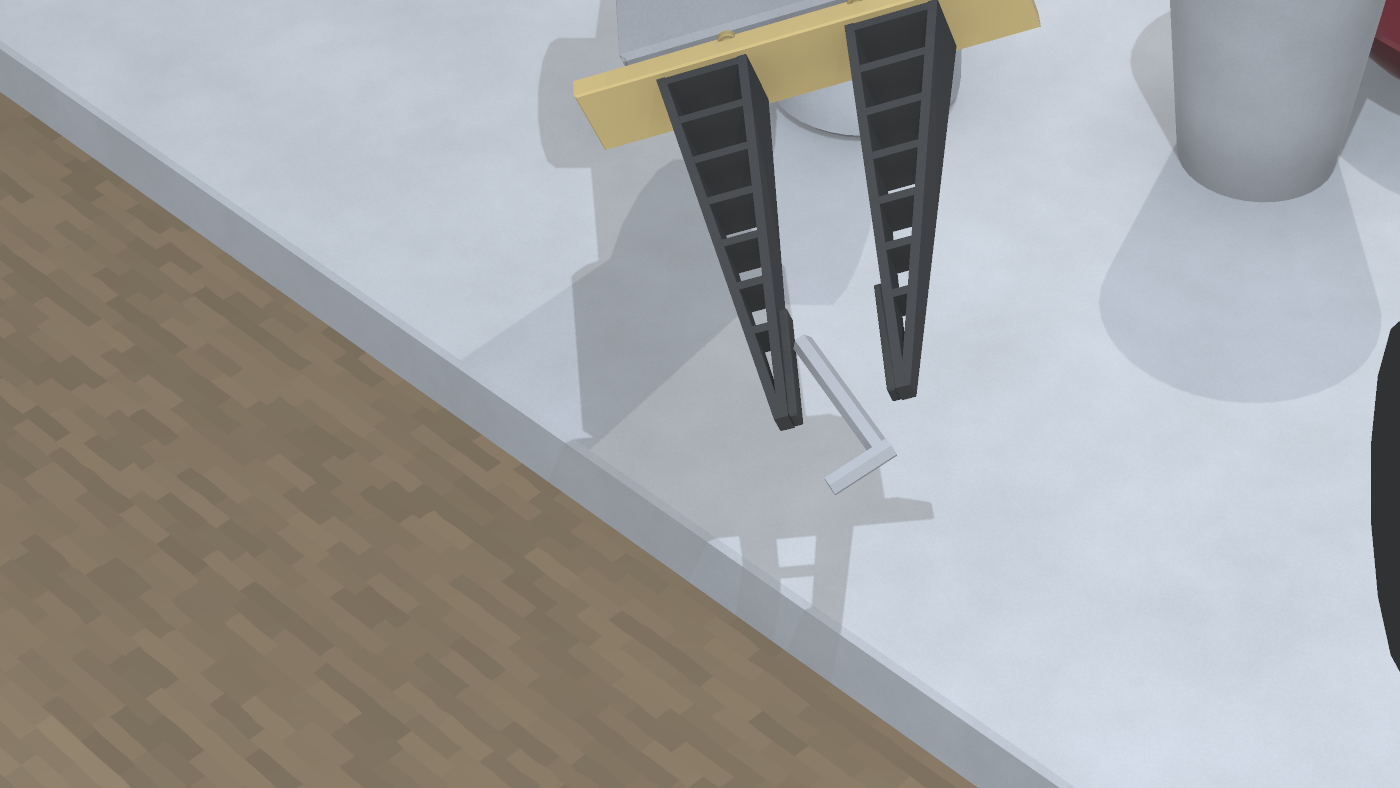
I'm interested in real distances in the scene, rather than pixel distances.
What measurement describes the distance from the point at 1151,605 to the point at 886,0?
27.1 cm

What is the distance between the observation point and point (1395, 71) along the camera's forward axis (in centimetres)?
105.1

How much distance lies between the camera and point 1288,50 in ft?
3.220

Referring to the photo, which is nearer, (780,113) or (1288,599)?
(1288,599)

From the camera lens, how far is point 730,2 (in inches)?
28.14

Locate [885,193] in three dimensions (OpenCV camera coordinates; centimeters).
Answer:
(4.5, -4.8, 68.4)

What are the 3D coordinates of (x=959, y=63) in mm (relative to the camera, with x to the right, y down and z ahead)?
(98, -125, 1079)

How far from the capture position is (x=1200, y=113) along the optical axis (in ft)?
3.353

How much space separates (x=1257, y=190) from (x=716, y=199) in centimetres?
39.9

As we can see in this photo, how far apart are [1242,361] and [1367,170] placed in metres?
0.119

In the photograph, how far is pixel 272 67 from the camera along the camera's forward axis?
3.675 ft

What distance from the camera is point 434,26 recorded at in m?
1.137

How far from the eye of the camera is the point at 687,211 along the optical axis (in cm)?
104.6

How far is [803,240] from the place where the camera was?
3.384 ft

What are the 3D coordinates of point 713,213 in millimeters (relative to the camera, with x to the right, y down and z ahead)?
(3, -44, 689)

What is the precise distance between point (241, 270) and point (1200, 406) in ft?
4.087

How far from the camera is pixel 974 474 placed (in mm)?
940

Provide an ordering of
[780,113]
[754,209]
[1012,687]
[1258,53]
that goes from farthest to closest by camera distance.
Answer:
[780,113]
[1258,53]
[1012,687]
[754,209]

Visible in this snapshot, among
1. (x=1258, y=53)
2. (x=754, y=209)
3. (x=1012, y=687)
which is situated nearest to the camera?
(x=754, y=209)

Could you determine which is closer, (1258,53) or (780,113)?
(1258,53)

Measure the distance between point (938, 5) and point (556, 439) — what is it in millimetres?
307

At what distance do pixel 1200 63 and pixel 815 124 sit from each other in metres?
0.150

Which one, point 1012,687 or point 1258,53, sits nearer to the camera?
point 1012,687
